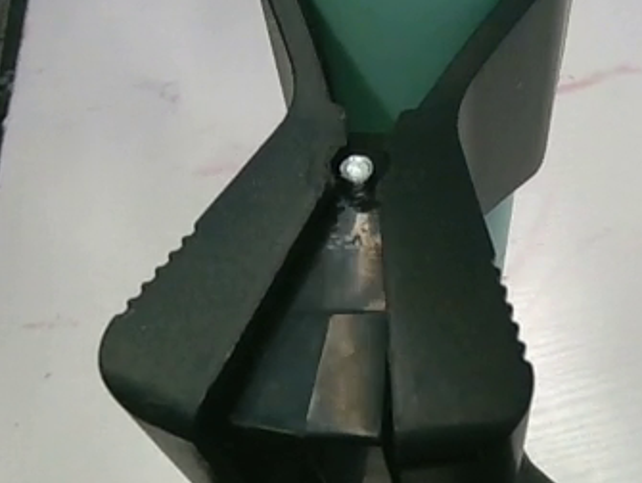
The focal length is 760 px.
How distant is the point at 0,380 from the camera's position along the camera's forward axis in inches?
15.03

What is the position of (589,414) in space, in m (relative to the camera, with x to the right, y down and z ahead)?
(0.108, 0.070, 0.287)

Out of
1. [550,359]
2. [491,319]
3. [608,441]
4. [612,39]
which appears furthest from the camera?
[612,39]

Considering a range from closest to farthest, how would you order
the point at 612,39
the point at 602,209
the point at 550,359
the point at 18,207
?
the point at 550,359 < the point at 602,209 < the point at 612,39 < the point at 18,207

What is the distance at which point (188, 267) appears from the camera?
0.273 ft

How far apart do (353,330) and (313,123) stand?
1.17 inches

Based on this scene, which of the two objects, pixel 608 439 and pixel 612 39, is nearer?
pixel 608 439

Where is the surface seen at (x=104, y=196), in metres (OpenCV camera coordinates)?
(-0.115, -0.023, 0.436)

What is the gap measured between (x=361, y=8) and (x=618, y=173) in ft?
0.921

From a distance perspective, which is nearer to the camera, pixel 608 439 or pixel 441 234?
pixel 441 234

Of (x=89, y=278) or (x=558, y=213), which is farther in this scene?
(x=89, y=278)

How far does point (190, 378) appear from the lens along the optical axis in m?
0.073

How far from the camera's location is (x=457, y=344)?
2.78 inches

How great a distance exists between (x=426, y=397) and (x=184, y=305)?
27mm

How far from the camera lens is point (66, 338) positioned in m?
0.386

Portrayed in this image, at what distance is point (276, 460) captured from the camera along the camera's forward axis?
0.248 feet

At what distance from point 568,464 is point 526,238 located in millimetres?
111

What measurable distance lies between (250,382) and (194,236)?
0.062 ft

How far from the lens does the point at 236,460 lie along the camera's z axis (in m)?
0.077

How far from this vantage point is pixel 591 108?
0.379 meters

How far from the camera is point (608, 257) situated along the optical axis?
32.6 centimetres

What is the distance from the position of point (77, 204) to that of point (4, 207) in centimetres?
4.5

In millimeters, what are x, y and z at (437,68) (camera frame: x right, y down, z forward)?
(17, -25, 110)
